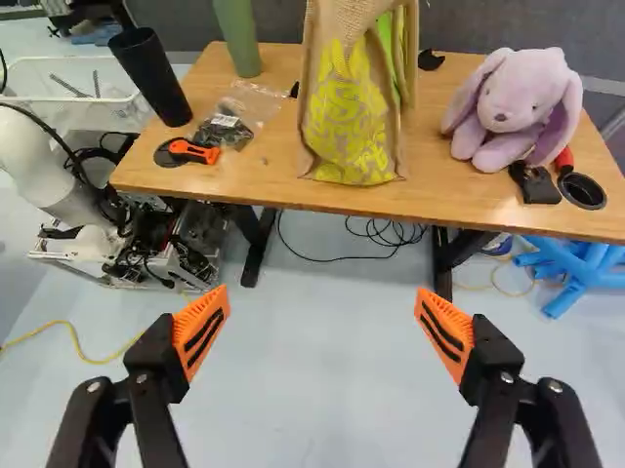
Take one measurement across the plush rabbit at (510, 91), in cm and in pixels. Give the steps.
Physical size ≈ 18.8 cm
Edge pixels: (510, 48), (512, 162)
Apparent size = √((512 - 510)² + (162 - 48)²) = 114 px
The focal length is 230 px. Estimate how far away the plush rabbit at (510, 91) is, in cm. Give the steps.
Distance = focal length · physical size / apparent size = 230 · 18.8 / 114 = 37.9 cm
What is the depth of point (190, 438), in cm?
83.3
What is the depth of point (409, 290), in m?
1.09
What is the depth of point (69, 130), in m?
0.71
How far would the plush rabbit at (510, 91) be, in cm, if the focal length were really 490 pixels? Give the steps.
Distance = focal length · physical size / apparent size = 490 · 18.8 / 114 = 80.8 cm
